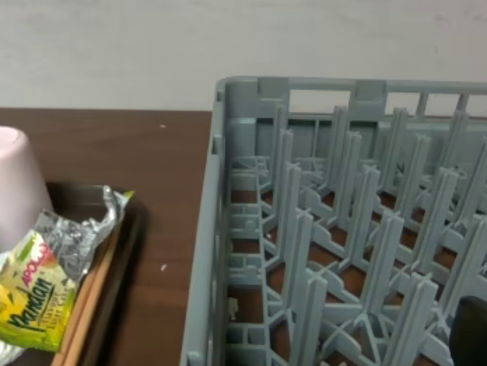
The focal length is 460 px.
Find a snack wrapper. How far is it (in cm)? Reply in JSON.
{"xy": [31, 295], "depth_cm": 29.9}
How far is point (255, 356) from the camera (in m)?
0.263
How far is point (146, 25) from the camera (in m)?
0.561
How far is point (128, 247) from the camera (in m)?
0.364
